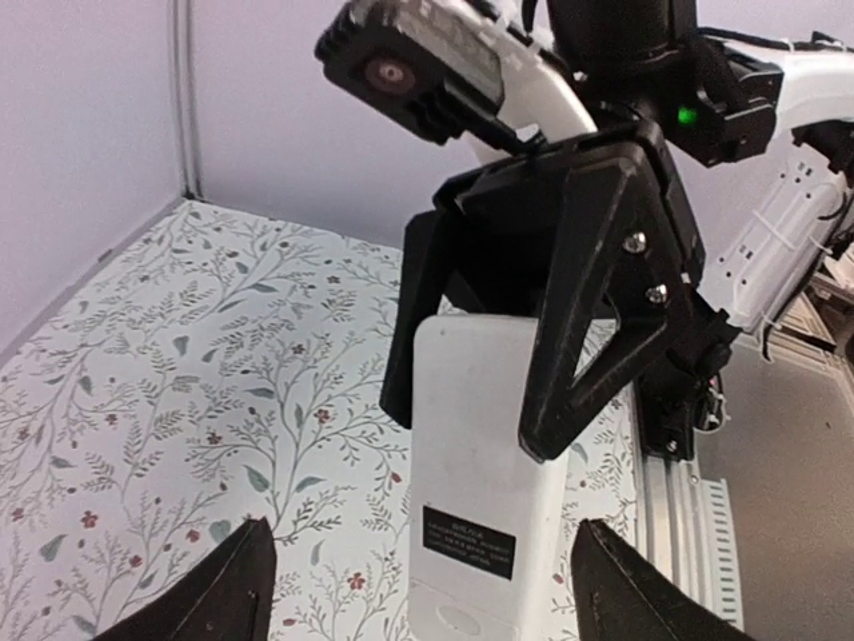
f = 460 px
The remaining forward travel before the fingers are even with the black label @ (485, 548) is 0.025 metres.
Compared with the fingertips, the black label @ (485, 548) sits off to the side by 0.019 metres to the right.
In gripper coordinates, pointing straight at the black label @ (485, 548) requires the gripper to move down.
